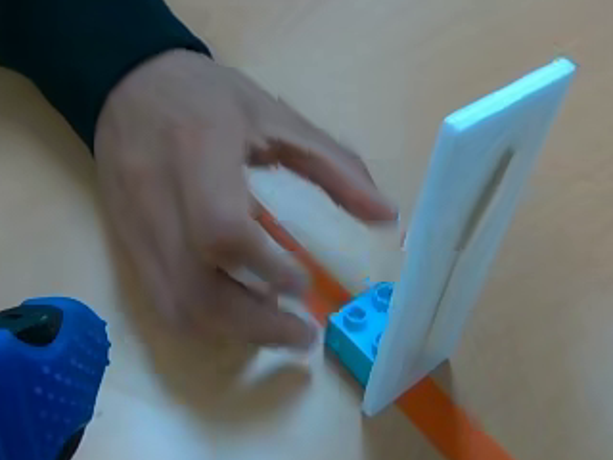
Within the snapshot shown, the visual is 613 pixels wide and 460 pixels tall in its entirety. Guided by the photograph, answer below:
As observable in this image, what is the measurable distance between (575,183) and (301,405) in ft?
0.58

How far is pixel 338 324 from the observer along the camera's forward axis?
0.933 ft

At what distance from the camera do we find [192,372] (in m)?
0.28

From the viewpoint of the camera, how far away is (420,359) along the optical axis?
27.2 cm

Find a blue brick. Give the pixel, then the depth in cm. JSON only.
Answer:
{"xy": [361, 330], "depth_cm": 28.5}

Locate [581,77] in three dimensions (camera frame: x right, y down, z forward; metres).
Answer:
(0.149, -0.082, 0.408)

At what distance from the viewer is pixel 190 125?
0.28 m

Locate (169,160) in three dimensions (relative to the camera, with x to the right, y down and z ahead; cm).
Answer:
(-4.9, -2.4, 27.6)

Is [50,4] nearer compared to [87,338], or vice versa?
[87,338]

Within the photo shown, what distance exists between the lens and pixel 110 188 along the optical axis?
11.72 inches

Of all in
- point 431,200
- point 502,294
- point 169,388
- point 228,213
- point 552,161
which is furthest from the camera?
point 552,161

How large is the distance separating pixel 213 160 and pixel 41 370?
178 mm

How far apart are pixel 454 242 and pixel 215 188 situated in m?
0.09

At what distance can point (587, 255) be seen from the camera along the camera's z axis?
33.6 centimetres

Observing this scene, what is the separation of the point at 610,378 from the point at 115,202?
0.688 ft

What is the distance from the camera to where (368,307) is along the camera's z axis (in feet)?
0.96

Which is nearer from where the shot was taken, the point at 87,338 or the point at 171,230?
the point at 87,338

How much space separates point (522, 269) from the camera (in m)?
0.33
